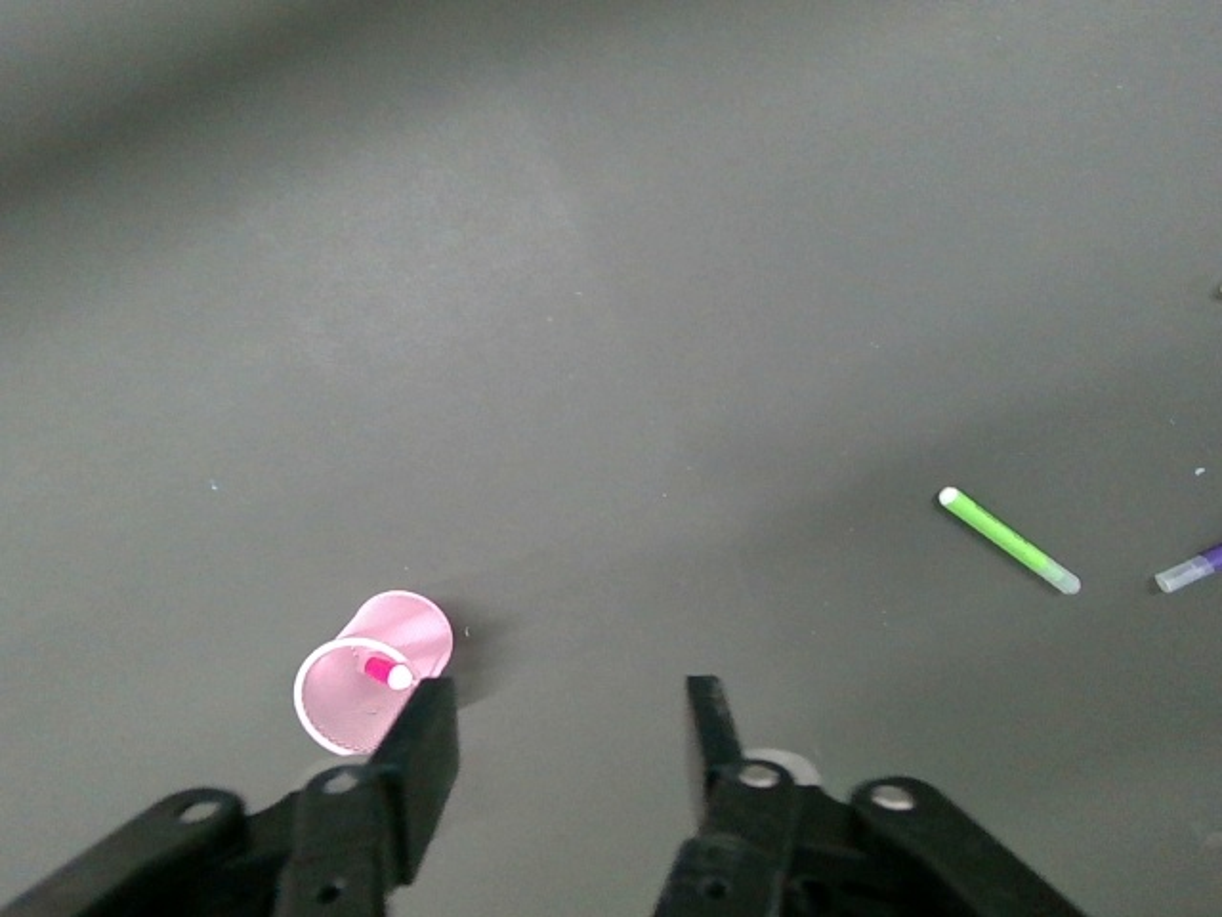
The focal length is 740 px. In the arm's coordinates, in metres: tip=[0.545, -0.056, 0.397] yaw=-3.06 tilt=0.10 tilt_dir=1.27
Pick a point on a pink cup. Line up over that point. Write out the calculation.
Pink cup: pixel (396, 640)
Spot straight below the gripper: (622, 455)
Gap right in the picture ≈ -0.161 m
Gap up in the picture ≈ -0.121 m
Picture right, in the arm's axes = (cos(yaw), sin(yaw)) = (cos(-3.06), sin(-3.06)) = (-0.997, -0.082)
Picture up, in the arm's axes = (-sin(yaw), cos(yaw)) = (0.082, -0.997)
Move = gap right × picture right + gap up × picture up = -0.161 × (-0.997, -0.082) + (-0.121) × (0.082, -0.997) = (0.151, 0.134) m
New position = tip + move = (0.545, -0.056) + (0.151, 0.134) = (0.696, 0.078) m
Distance to move = √(0.151² + 0.134²) = 0.202 m
Lined up already (within 0.02 m)? 0.202 ≥ 0.02, so no
